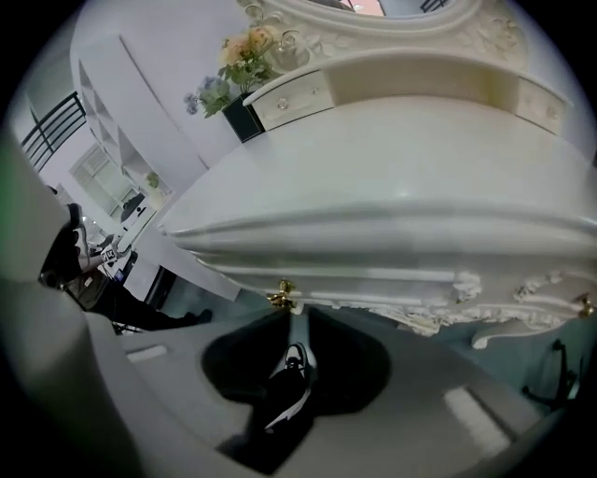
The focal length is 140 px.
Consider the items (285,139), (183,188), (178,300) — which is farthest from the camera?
(178,300)

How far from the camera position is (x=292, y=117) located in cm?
22.7

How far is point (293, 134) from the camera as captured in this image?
0.504 ft

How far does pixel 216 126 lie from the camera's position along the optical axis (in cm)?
44.1

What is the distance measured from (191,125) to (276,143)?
71.8 cm

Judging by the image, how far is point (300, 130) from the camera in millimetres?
156

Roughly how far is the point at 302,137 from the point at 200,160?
0.86 metres

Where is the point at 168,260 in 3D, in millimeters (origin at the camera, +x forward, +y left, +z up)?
(600, 712, -121)

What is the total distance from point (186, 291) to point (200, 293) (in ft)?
1.07

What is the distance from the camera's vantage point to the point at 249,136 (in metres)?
0.33

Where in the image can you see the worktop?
[391, 160]

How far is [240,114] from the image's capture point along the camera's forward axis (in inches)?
10.99

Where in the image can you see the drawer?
(391,283)

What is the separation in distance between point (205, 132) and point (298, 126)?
618 millimetres

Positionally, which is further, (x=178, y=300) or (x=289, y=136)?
(x=178, y=300)

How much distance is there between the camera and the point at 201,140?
1.754 feet

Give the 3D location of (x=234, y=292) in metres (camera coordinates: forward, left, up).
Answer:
(1.016, 0.502, -0.437)

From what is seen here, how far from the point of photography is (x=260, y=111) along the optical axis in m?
0.24

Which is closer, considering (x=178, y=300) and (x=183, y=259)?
(x=183, y=259)
